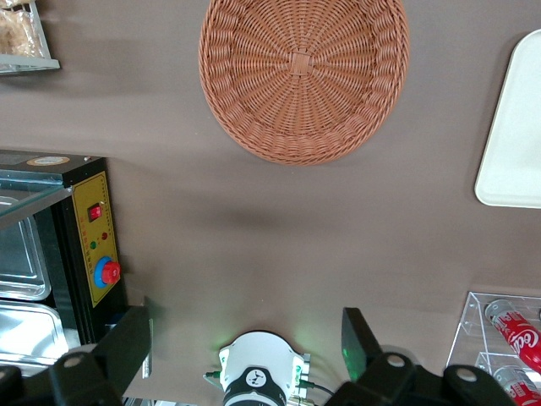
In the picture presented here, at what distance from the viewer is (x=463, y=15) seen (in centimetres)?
46.2

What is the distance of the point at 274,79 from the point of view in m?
0.51

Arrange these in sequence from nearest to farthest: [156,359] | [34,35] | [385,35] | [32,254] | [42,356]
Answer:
[385,35] < [34,35] < [32,254] < [42,356] < [156,359]

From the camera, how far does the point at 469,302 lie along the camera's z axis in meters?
0.63

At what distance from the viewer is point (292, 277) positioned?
2.131ft

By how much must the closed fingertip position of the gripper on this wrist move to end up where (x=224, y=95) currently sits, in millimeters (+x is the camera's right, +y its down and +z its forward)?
(-63, -226, 343)

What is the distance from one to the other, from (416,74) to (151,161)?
1.509ft

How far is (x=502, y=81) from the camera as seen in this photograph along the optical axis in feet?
1.60

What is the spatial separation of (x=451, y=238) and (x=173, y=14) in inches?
23.43

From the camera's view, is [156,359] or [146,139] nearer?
[146,139]

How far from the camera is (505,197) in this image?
1.807 ft

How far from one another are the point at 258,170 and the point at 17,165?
1.244ft

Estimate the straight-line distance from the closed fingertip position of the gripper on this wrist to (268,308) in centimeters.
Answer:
54.3

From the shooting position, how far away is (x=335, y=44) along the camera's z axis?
482 millimetres

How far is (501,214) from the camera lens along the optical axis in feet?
1.85

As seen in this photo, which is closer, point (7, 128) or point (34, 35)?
point (34, 35)

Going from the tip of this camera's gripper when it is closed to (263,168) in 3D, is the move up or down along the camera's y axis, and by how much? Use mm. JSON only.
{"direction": "up", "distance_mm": 120}

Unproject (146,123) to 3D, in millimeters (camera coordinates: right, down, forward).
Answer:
(-216, -143, 560)

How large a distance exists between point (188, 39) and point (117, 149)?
8.96 inches

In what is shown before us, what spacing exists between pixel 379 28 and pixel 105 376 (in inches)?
19.99

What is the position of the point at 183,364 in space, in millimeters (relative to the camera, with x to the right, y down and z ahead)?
(-208, 367, 764)

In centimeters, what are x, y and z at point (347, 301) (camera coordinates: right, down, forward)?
(15.1, 19.0, 66.0)

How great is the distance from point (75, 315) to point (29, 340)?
153 mm

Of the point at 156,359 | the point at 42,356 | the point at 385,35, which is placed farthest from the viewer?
the point at 156,359

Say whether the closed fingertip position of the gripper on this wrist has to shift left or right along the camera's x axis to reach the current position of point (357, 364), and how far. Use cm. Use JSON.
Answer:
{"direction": "right", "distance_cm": 4.3}

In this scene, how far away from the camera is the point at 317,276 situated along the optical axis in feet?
2.11

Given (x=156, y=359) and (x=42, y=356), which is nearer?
(x=42, y=356)
